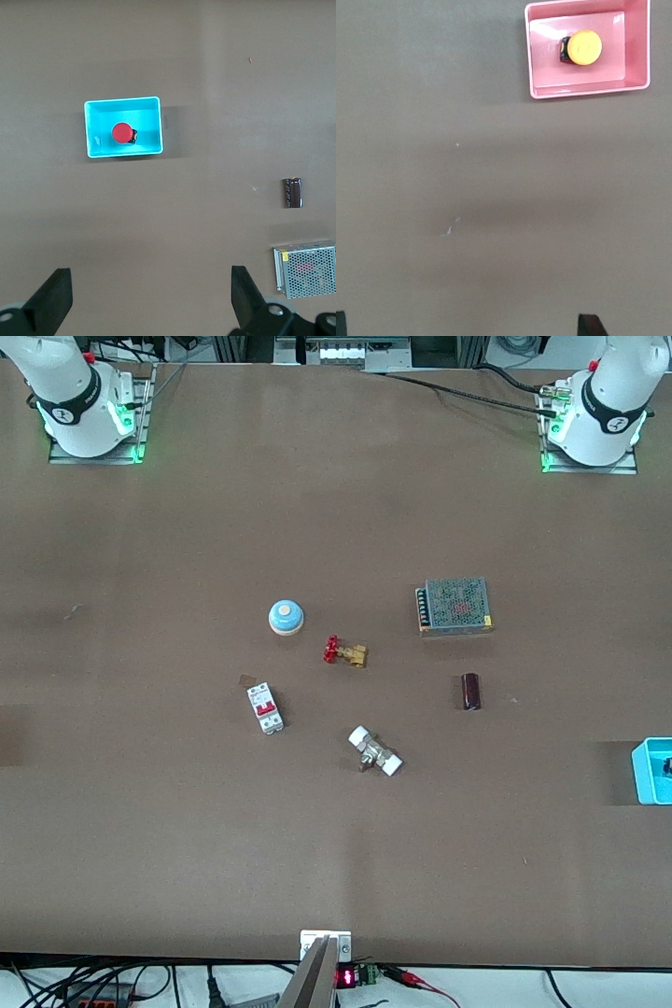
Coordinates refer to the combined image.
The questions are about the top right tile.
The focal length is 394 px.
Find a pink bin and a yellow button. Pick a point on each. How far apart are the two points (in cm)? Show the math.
Pink bin: pixel (638, 38), depth: about 48.6 cm
Yellow button: pixel (586, 46), depth: about 44.9 cm
Offset across the image: about 7.7 cm
Depth offset = 48.6 - 44.9 = 3.7 cm
Total distance = sqrt(offset across the image^2 + depth offset^2) = sqrt(7.7^2 + 3.7^2) = 8.5 cm
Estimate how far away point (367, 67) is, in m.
0.539
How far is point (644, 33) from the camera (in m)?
0.469
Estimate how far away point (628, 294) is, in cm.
62.6
